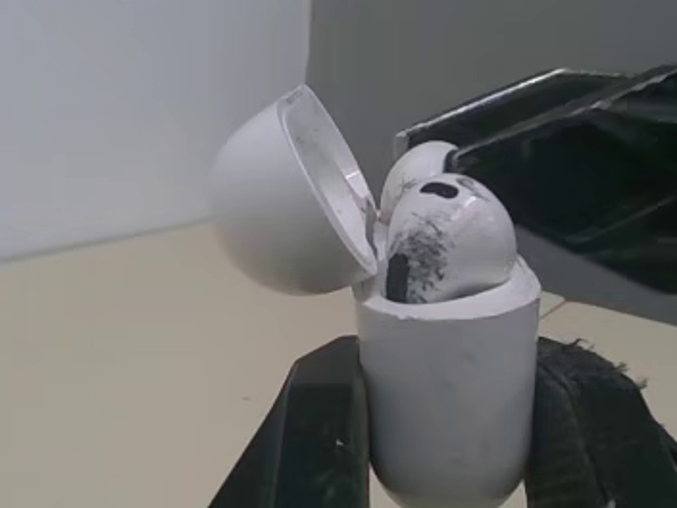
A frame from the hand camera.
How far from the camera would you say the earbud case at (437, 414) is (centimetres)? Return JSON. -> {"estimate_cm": 7.7}
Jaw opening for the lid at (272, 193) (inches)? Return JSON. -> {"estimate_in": 0.7}
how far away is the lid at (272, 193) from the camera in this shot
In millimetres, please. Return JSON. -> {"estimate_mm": 77}
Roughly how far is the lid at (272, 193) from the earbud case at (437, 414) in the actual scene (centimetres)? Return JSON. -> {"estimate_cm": 2.8}
